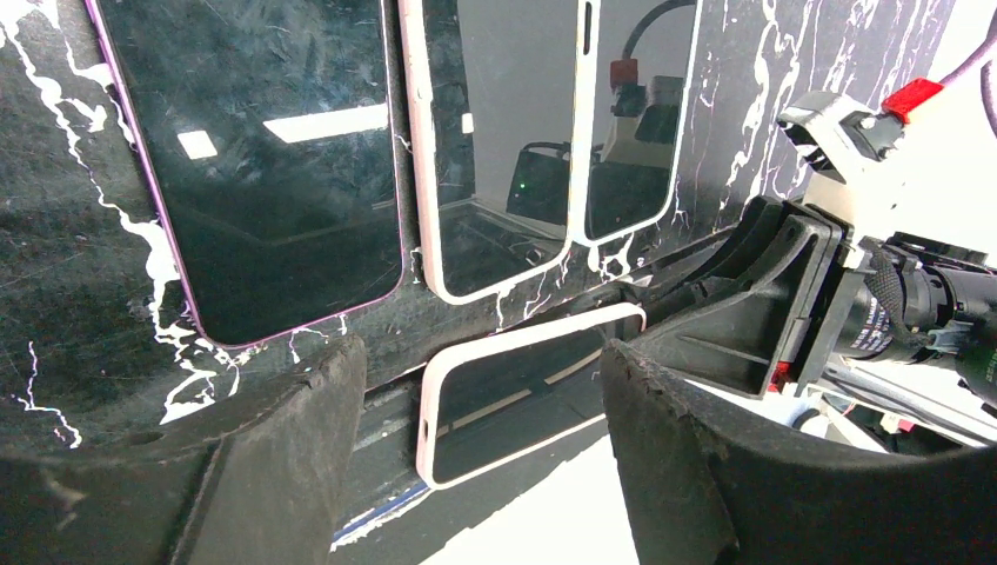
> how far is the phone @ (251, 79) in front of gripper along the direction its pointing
47 mm
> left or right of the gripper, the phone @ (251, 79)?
left
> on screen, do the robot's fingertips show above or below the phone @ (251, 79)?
below
